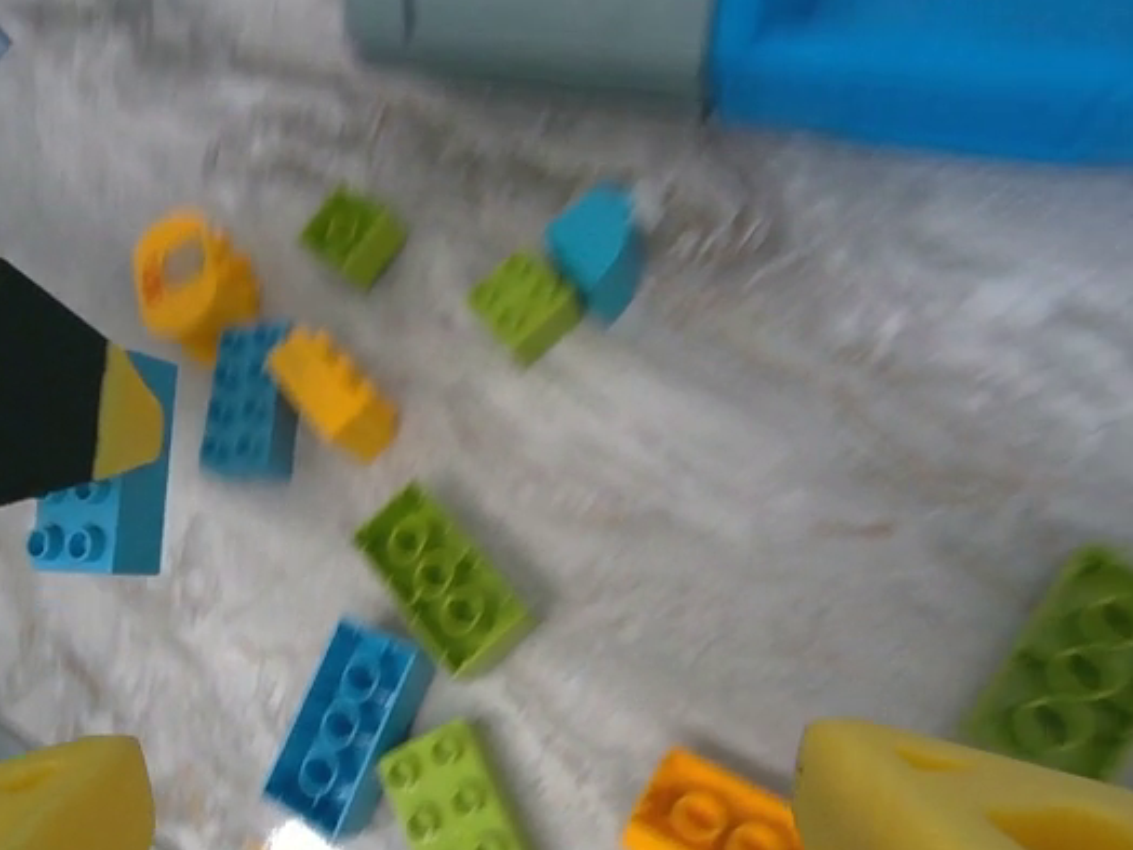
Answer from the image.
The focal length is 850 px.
How wide is the blue brick at (347, 721), for grasping purposes?
Answer:
3.4 centimetres
How far is the orange brick at (714, 846) away from the blue brick at (347, 721)?
Answer:
12.1 centimetres
What's the end-to-end length of the blue brick at (347, 721)?
Answer:
6.7 centimetres
Where along the depth axis is the orange brick at (714, 846), counting from the camera?
Answer:
22.5 centimetres
